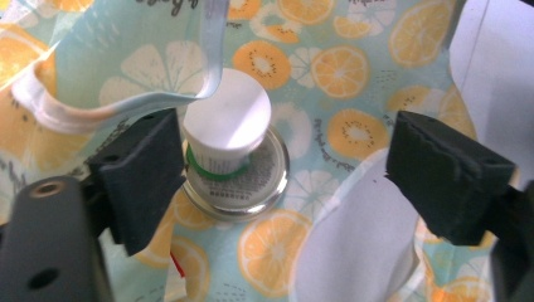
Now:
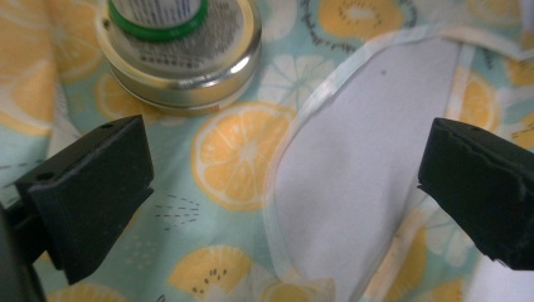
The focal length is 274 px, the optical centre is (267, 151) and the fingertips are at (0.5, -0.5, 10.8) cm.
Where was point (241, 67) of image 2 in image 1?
[275, 194]
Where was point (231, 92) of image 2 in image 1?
[267, 207]
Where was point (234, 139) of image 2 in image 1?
[267, 239]
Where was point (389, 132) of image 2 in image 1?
[378, 231]
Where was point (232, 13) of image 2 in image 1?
[269, 153]
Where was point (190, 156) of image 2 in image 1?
[237, 253]
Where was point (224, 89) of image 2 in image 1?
[263, 208]
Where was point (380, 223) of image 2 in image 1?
out of view
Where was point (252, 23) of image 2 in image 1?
[283, 159]
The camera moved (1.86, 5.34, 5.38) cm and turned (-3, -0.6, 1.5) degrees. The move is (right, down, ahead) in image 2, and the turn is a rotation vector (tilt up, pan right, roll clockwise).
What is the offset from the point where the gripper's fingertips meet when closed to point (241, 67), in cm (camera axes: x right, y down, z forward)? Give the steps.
Match in image 1: (275, 194)
Lens distortion: small
With the camera's turn undone = (275, 194) rotated by (3, 0.6, -1.5) degrees = (279, 179)
Disparity in y = 179 - 67 = 112 px
Pixels from centre = 179 - 151 = 28 px
Depth = (focal length * move down - pixels from centre * move ahead) / disparity = (274 * 5.34 - 28 * 5.38) / 112 = (1463.16 - 150.64) / 112 = 1312.52 / 112 = 11.7 cm
Right of the camera = (x - centre x) * depth / focal length = (241 - 267) * 11.7 / 274 = -1.1 cm
Down from the camera = (y - centre y) * depth / focal length = (67 - 151) * 11.7 / 274 = -3.6 cm
From the fingertips = (right, down, depth) - fingertips = (-1.1, -3.6, 11.7) - (0.5, -0.5, 10.8) = (-1.6, -3.1, 0.9) cm
Between the fingers? no
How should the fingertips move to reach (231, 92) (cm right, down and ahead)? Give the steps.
Match in image 1: (267, 207)
Lens distortion: small
With the camera's turn undone = (267, 207) rotated by (3, 0.6, -1.5) degrees = (271, 192)
Disparity in y = 192 - 92 = 100 px
Pixels from centre = 192 - 151 = 41 px
Depth = (focal length * move down - pixels from centre * move ahead) / disparity = (274 * 5.34 - 41 * 5.38) / 100 = (1463.16 - 220.58) / 100 = 1242.58 / 100 = 12.4 cm
Right of the camera = (x - centre x) * depth / focal length = (231 - 267) * 12.4 / 274 = -1.6 cm
Down from the camera = (y - centre y) * depth / focal length = (92 - 151) * 12.4 / 274 = -2.7 cm
From the fingertips = (right, down, depth) - fingertips = (-1.6, -2.7, 12.4) - (0.5, -0.5, 10.8) = (-2.1, -2.2, 1.6) cm
Between the fingers? no
